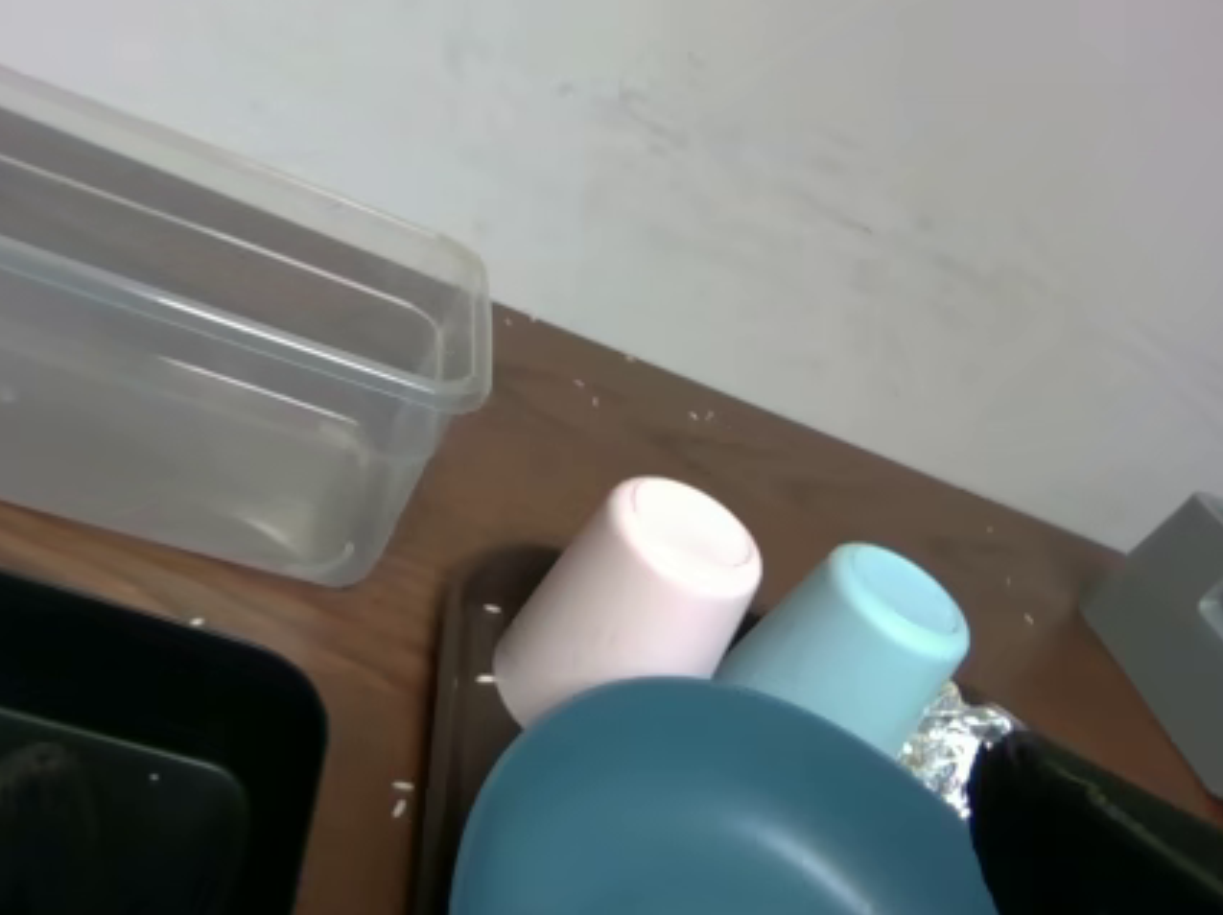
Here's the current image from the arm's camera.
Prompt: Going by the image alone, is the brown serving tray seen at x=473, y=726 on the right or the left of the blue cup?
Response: Left

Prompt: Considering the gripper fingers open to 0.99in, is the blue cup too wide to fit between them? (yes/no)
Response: Yes

